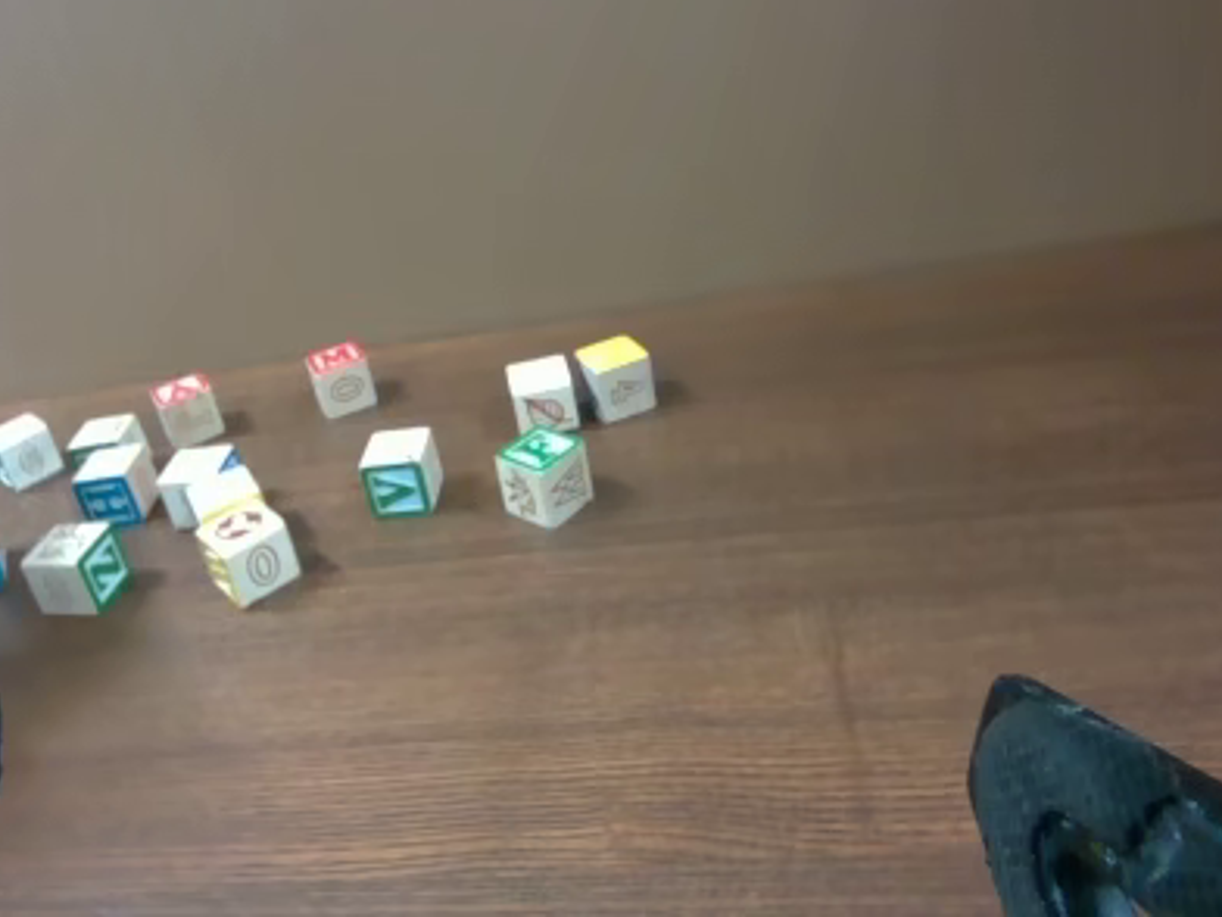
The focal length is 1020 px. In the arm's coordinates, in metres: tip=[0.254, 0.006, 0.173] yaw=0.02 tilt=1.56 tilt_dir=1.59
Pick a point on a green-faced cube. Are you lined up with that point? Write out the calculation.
Green-faced cube: pixel (540, 463)
Going straight down, the gripper lands: below the image
Gap right in the image ≈ -0.007 m
Gap up in the image ≈ 0.300 m
Image right, in the arm's axes = (cos(yaw), sin(yaw)) = (cos(0.02), sin(0.02)) = (1.000, 0.020)
Image up, in the arm's axes = (-sin(yaw), cos(yaw)) = (-0.020, 1.000)
Move = gap right × image right + gap up × image up = -0.007 × (1.000, 0.020) + 0.300 × (-0.020, 1.000) = (-0.013, 0.300) m
Target = tip + move = (0.254, 0.006) + (-0.013, 0.300) = (0.241, 0.306) m
Length of the move = √((-0.013)² + 0.300²) = 0.300 m
Lined up (within 0.02 m)? 0.300 ≥ 0.02, so no
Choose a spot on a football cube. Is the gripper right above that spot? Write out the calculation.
Football cube: pixel (76, 572)
Going straight down, the gripper lands: below the image
Gap right in the image ≈ -0.211 m
Gap up in the image ≈ 0.281 m
Image right, in the arm's axes = (cos(yaw), sin(yaw)) = (cos(0.02), sin(0.02)) = (1.000, 0.020)
Image up, in the arm's axes = (-sin(yaw), cos(yaw)) = (-0.020, 1.000)
Move = gap right × image right + gap up × image up = -0.211 × (1.000, 0.020) + 0.281 × (-0.020, 1.000) = (-0.217, 0.277) m
Target = tip + move = (0.254, 0.006) + (-0.217, 0.277) = (0.037, 0.283) m
Length of the move = √((-0.217)² + 0.277²) = 0.352 m
Lined up (within 0.02 m)? 0.352 ≥ 0.02, so no
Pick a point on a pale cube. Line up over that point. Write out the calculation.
Pale cube: pixel (241, 541)
Going straight down, the gripper lands: below the image
Gap right in the image ≈ -0.135 m
Gap up in the image ≈ 0.278 m
Image right, in the arm's axes = (cos(yaw), sin(yaw)) = (cos(0.02), sin(0.02)) = (1.000, 0.020)
Image up, in the arm's axes = (-sin(yaw), cos(yaw)) = (-0.020, 1.000)
Move = gap right × image right + gap up × image up = -0.135 × (1.000, 0.020) + 0.278 × (-0.020, 1.000) = (-0.141, 0.275) m
Target = tip + move = (0.254, 0.006) + (-0.141, 0.275) = (0.113, 0.281) m
Length of the move = √((-0.141)² + 0.275²) = 0.309 m
Lined up before the move (within 0.02 m)? 0.309 ≥ 0.02, so no
